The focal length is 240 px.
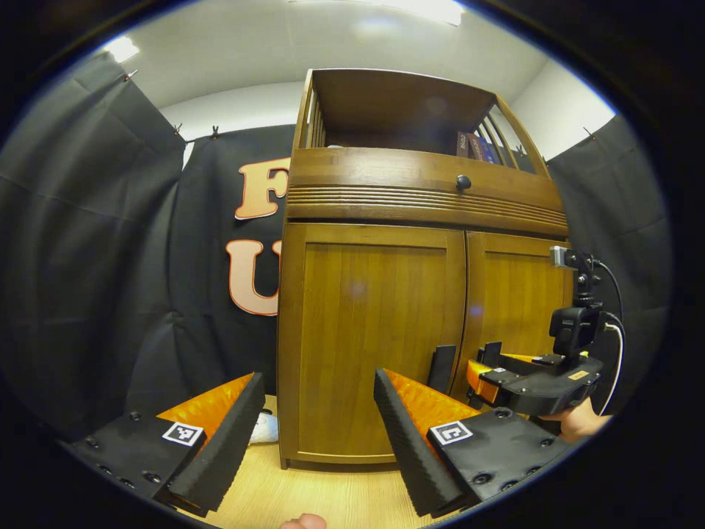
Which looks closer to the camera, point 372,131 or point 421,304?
point 421,304

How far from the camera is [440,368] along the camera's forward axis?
12.16 inches

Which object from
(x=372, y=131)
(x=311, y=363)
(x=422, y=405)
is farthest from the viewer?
(x=372, y=131)

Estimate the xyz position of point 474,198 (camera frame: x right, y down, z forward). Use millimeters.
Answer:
(208, -125, 345)

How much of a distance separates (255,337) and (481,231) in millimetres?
884

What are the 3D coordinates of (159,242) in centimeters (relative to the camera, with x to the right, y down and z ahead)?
(-74.2, -10.2, 68.4)

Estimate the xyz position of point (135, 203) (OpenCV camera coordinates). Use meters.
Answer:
(-0.769, -0.265, 0.548)

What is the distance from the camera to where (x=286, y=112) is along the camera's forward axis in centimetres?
99.9

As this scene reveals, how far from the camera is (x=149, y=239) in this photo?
0.634 m

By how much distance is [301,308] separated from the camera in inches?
13.02

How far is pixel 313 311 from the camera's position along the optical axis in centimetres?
33.1

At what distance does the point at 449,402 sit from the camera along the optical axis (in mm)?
96

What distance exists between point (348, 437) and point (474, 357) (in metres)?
0.271

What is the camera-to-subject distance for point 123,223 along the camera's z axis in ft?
1.612

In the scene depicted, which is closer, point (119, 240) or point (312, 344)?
point (312, 344)

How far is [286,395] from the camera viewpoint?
31.9 cm

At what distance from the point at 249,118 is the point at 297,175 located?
1.112 meters

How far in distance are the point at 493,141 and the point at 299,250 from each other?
761mm

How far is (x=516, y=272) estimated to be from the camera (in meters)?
0.343

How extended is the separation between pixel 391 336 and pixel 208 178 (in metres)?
1.114

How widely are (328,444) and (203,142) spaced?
1.493 meters

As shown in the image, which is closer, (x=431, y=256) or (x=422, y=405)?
(x=422, y=405)

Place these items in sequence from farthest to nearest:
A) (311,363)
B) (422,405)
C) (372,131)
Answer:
(372,131) > (311,363) > (422,405)
